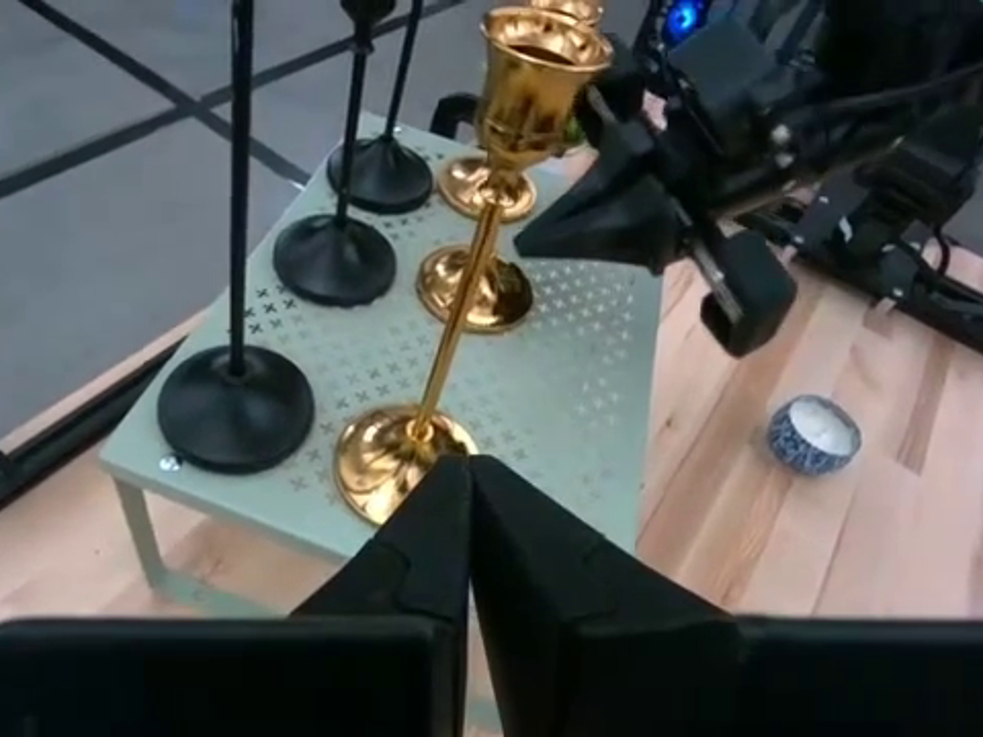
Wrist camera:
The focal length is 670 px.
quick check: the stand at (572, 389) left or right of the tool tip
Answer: The stand at (572, 389)? right.
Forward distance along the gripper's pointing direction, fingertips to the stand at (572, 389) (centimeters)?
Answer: About 22.7 cm.
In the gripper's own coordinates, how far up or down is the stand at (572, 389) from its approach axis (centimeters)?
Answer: It's 7.0 cm down.
